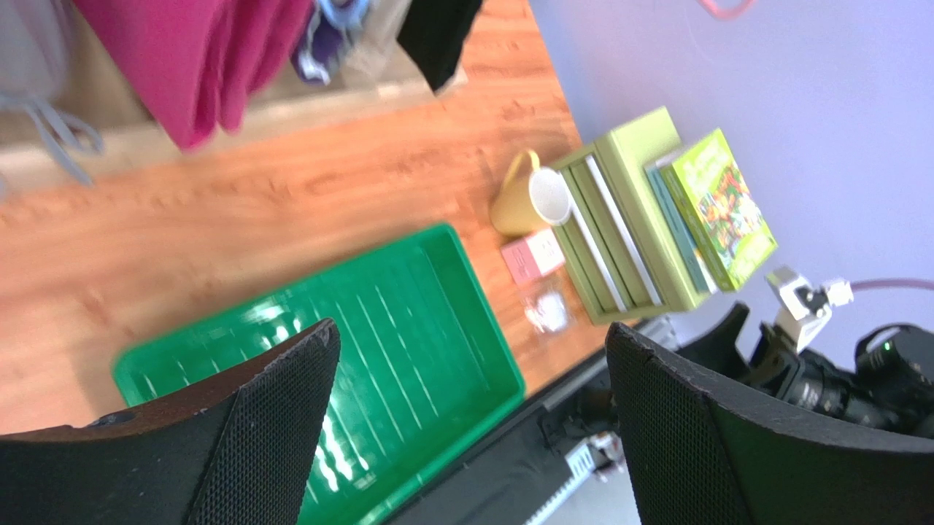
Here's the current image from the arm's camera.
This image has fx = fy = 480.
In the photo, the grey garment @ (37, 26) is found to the left of the gripper.
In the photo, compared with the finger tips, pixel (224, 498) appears lower.
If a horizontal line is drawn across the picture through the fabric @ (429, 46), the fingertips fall below it.
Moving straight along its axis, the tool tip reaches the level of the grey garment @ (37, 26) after 23.3 centimetres.
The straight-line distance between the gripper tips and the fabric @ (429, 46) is 42.8 centimetres.
